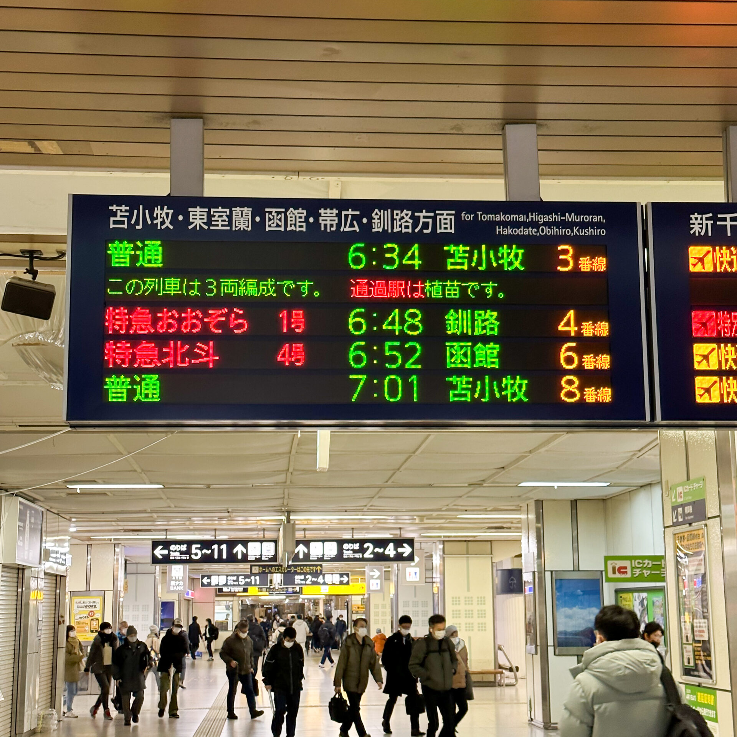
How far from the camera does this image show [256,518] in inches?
766

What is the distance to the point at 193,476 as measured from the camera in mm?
13016

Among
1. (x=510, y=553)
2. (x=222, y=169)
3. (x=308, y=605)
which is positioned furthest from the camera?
(x=308, y=605)

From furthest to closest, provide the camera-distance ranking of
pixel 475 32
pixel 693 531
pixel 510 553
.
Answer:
1. pixel 510 553
2. pixel 693 531
3. pixel 475 32

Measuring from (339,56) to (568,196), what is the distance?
5.90ft

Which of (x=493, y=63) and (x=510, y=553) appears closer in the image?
(x=493, y=63)

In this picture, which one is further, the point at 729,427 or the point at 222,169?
the point at 222,169

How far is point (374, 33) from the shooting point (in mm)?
3447

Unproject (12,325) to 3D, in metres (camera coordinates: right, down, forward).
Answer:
(-2.24, -0.27, 6.09)

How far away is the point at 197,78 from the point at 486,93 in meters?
1.16

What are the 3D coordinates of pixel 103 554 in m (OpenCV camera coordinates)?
(-7.05, 4.95, 25.80)

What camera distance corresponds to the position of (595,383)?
3734 mm

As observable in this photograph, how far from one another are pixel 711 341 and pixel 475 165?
1.48 metres

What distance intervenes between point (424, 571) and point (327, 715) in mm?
13992

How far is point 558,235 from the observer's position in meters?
3.88

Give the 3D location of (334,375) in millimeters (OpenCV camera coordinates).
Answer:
(-129, 27, 3672)

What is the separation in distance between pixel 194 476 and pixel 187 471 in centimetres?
52

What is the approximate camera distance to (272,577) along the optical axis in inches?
1192

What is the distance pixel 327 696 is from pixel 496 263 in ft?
56.3

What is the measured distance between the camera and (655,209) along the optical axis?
3887 millimetres

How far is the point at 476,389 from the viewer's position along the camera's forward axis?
368 centimetres

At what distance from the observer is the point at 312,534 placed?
24.6 m

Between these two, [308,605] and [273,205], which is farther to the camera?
[308,605]
